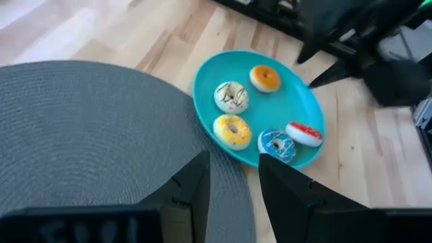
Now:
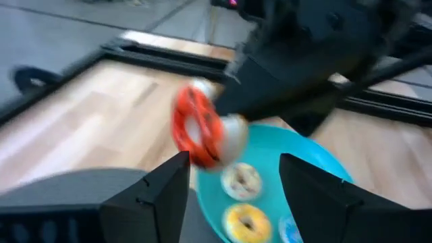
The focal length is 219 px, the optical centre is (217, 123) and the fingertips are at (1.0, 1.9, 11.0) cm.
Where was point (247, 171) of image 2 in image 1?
[237, 89]
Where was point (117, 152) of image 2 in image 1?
[115, 50]
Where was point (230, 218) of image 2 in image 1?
[220, 122]
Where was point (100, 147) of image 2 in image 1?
[96, 41]
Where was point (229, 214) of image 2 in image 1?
[219, 119]
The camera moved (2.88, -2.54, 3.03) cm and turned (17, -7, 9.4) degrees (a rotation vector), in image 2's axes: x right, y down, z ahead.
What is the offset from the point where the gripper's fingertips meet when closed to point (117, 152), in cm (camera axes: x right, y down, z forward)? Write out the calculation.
Same point in image 1: (115, 50)
Lens distortion: small
Corrected for the turn = (115, 50) rotated by (-17, 7, -9.4) degrees = (145, 133)
Parallax in x = 145 - 117 = 28 px
Pixels from centre = 145 - 217 = -72 px
Depth = (focal length * move right - pixels from centre * move ahead) / parallax = (219 * 2.88 - (-72) * 3.03) / 28 = (630.72 - (-218.16)) / 28 = 848.88 / 28 = 30.3 cm
Right of the camera = (x - centre x) * depth / focal length = (117 - 217) * 30.3 / 219 = -13.8 cm
Down from the camera = (y - centre y) * depth / focal length = (152 - 123) * 30.3 / 219 = 4.0 cm
Offset = (right, down, depth) - fingertips = (-13.8, 4.0, 30.3) - (1.0, 1.9, 11.0) = (-14.8, 2.1, 19.3) cm
Between the fingers? no
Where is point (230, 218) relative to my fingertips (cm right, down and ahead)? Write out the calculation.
Same point in image 1: (220, 122)
Lens distortion: small
Corrected for the turn = (220, 122) rotated by (-17, 7, -9.4) degrees = (253, 186)
Parallax in y = 186 - 218 = -32 px
Pixels from centre = 186 - 123 = 63 px
Depth = (focal length * move down - pixels from centre * move ahead) / parallax = (219 * (-2.54) - 63 * 3.03) / (-32) = (-556.26 - 190.89) / (-32) = -747.15 / (-32) = 23.3 cm
Right of the camera = (x - centre x) * depth / focal length = (230 - 217) * 23.3 / 219 = 1.4 cm
Down from the camera = (y - centre y) * depth / focal length = (218 - 123) * 23.3 / 219 = 10.1 cm
Offset = (right, down, depth) - fingertips = (1.4, 10.1, 23.3) - (1.0, 1.9, 11.0) = (0.4, 8.2, 12.3) cm
Between the fingers? no
